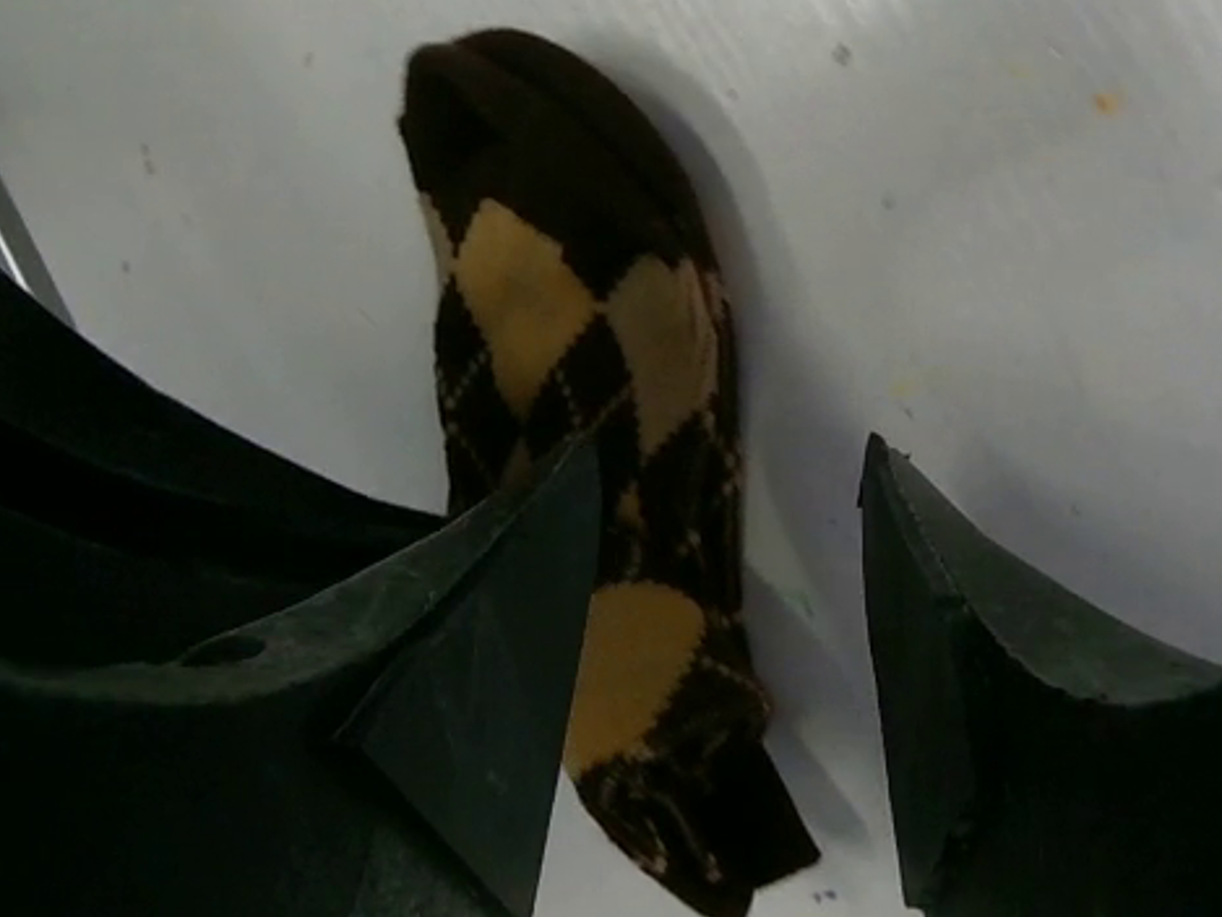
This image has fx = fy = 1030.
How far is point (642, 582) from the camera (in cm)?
17.9
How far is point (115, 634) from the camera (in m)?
0.13
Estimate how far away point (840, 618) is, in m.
0.20
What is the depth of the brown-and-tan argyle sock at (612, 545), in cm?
18.6
